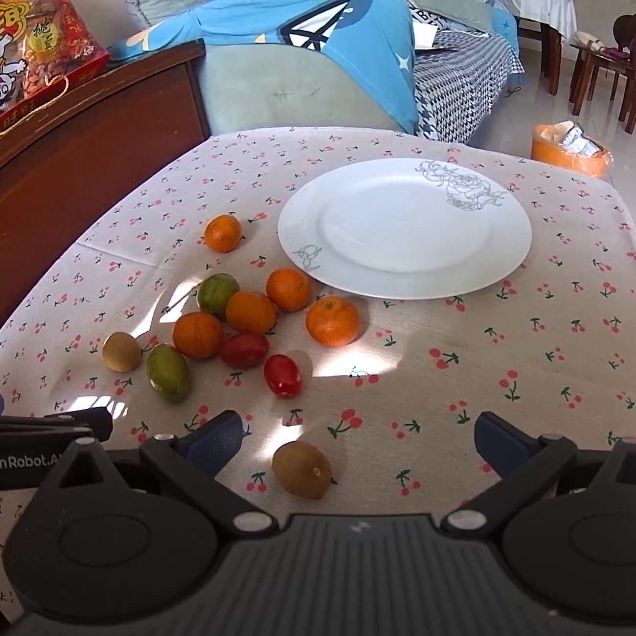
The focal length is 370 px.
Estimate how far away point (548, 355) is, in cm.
20.0
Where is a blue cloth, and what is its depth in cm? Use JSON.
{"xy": [368, 36], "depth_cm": 31.9}
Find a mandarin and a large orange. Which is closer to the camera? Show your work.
Mandarin: at (289, 288), depth ≈ 22.4 cm
Large orange: at (332, 319), depth ≈ 20.3 cm
Compare the depths: 20.3 < 22.4
Answer: large orange
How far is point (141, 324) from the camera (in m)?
0.24
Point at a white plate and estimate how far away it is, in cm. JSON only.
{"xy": [381, 228], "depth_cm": 28.5}
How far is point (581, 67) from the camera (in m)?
1.45
